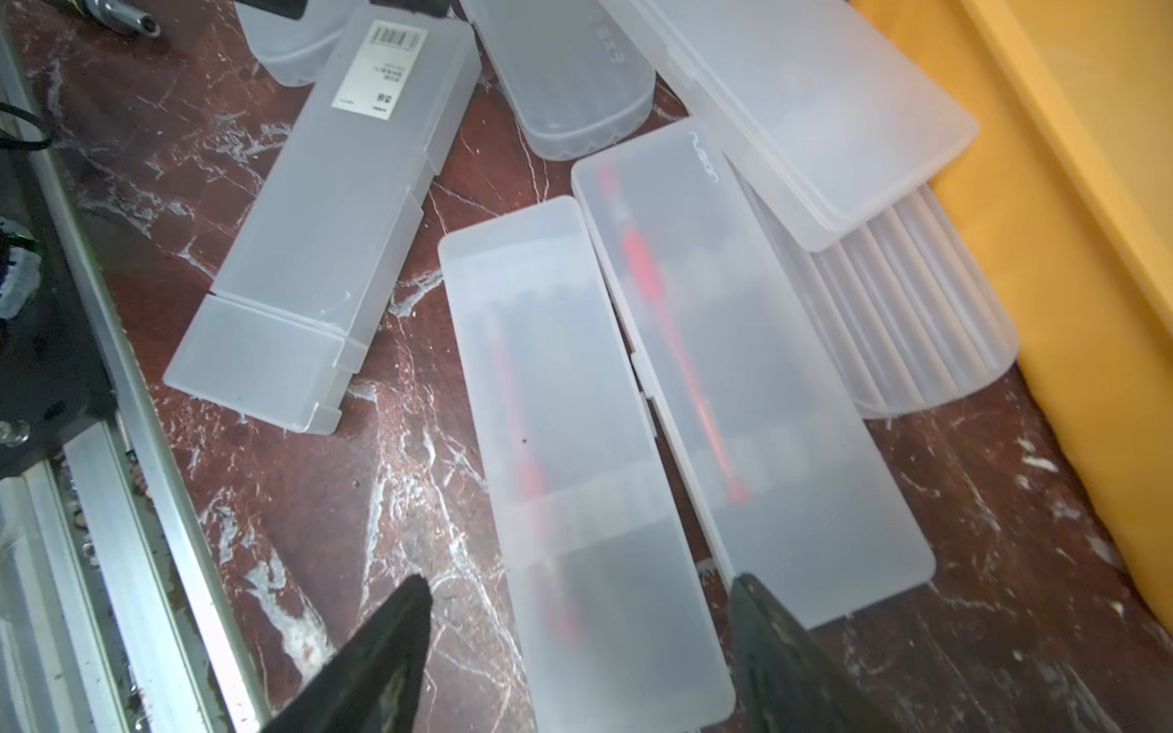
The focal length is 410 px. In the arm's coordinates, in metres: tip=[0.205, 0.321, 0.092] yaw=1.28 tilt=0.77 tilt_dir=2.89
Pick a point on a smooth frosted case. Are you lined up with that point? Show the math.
Smooth frosted case: at (793, 95)
Where the gripper would land if it went straight down: (585, 559)
Gap right in the image ~ 0.089 m
Gap up in the image ~ 0.173 m
Image right, in the arm's axes = (cos(yaw), sin(yaw)) = (cos(1.28), sin(1.28)) = (0.287, 0.958)
Image up, in the arm's axes = (-sin(yaw), cos(yaw)) = (-0.958, 0.287)
Move = gap right * image right + gap up * image up = 0.089 * (0.287, 0.958) + 0.173 * (-0.958, 0.287) = (-0.140, 0.135) m
Target = tip + move = (0.205, 0.321) + (-0.140, 0.135) = (0.065, 0.456) m
Distance to move = sqrt((-0.140)**2 + 0.135**2) = 0.194 m
Lined up (within 0.02 m)? 0.194 >= 0.02, so no
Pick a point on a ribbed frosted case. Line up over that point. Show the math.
Ribbed frosted case: at (920, 330)
Where the gripper would land if it went straight down: (585, 559)
Gap right in the image ~ 0.137 m
Gap up in the image ~ 0.083 m
Image right, in the arm's axes = (cos(yaw), sin(yaw)) = (cos(1.28), sin(1.28)) = (0.287, 0.958)
Image up, in the arm's axes = (-sin(yaw), cos(yaw)) = (-0.958, 0.287)
Move = gap right * image right + gap up * image up = 0.137 * (0.287, 0.958) + 0.083 * (-0.958, 0.287) = (-0.040, 0.155) m
Target = tip + move = (0.205, 0.321) + (-0.040, 0.155) = (0.165, 0.476) m
Distance to move = sqrt((-0.040)**2 + 0.155**2) = 0.160 m
Lined up before the move (within 0.02 m)? 0.160 >= 0.02, so no
